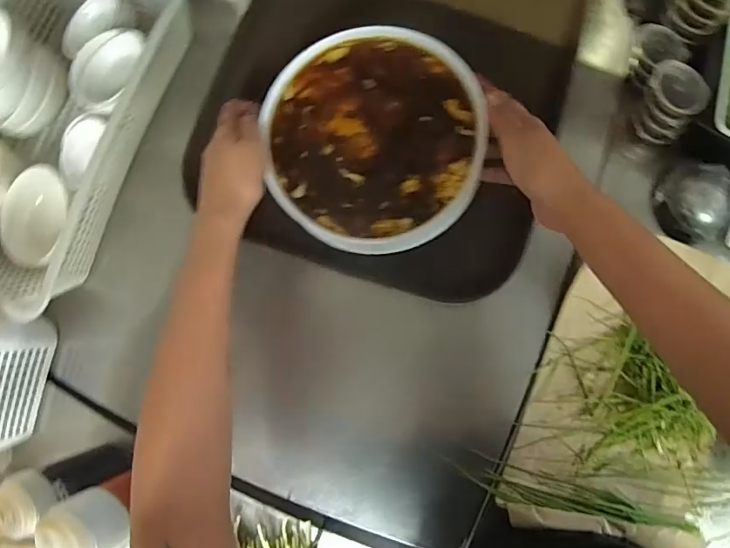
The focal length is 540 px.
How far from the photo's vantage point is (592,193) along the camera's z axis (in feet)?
1.101

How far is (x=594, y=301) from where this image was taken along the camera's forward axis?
1.525 ft

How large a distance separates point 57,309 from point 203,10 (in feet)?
1.279

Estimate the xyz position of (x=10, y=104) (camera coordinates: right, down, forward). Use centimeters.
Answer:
(-38.8, -17.6, 46.6)

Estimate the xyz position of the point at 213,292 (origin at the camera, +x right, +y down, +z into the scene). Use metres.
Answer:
(-0.111, 0.013, 0.382)

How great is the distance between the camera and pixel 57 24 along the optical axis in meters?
0.572

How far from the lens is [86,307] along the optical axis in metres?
0.595

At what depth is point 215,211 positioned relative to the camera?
16.06 inches

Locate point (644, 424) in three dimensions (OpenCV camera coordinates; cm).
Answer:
(25.7, 14.3, 43.9)

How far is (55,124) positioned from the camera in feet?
1.907

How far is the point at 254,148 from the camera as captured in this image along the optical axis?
429 millimetres

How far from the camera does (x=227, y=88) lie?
0.548 metres

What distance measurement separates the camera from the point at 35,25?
1.823 ft
